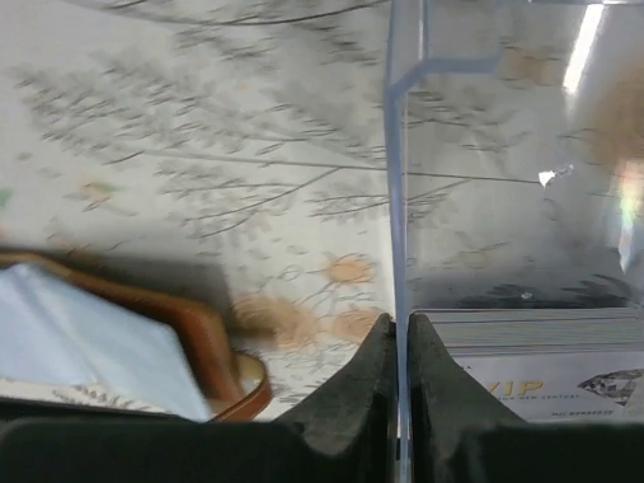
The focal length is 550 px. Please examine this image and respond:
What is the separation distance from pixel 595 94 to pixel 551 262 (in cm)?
6.9

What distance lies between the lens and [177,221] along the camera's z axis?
203 millimetres

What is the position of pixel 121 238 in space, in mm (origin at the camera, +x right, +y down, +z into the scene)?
(-73, -1, 215)

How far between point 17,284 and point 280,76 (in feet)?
0.479

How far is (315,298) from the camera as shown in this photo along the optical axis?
0.225 meters

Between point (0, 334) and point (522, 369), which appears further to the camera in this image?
point (0, 334)

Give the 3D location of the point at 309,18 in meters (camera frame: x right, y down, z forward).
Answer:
(-0.003, -0.055, 0.138)

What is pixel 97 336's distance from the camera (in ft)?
0.799

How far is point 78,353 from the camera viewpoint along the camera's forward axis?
0.272 metres

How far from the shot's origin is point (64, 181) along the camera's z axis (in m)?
0.197

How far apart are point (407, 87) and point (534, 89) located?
0.111 ft

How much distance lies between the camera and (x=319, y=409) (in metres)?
0.085

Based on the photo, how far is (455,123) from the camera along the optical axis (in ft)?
0.500

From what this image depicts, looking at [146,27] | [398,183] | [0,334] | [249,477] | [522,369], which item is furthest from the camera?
[0,334]

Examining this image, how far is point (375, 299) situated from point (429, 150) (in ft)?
0.257

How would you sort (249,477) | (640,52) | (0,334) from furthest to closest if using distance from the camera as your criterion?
1. (0,334)
2. (640,52)
3. (249,477)

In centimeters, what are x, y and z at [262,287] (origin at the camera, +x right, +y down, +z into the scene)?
(-2.3, 1.9, 22.6)

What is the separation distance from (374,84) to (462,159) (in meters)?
0.036

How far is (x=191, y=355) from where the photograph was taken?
0.232 meters

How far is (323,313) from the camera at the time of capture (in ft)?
0.765

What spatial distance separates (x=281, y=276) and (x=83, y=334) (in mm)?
95

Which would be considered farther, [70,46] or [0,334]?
[0,334]

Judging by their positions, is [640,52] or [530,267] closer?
[640,52]
